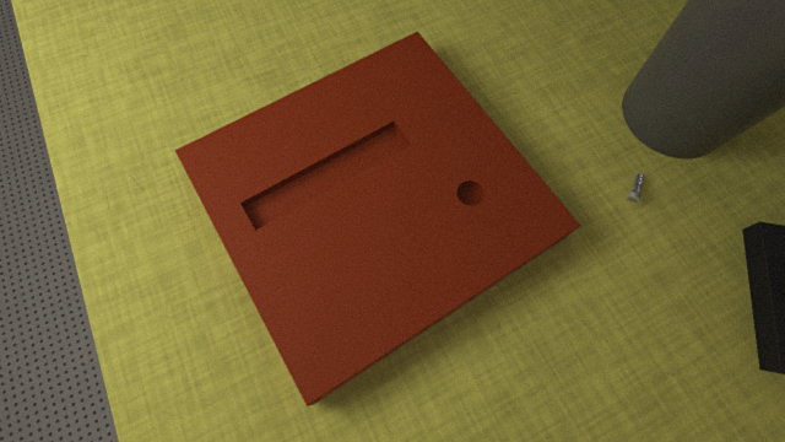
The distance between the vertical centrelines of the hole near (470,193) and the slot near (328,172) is 10 cm.
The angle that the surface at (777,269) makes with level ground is 0°.
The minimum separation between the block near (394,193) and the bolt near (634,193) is 5 cm.
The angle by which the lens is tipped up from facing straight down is 21°.
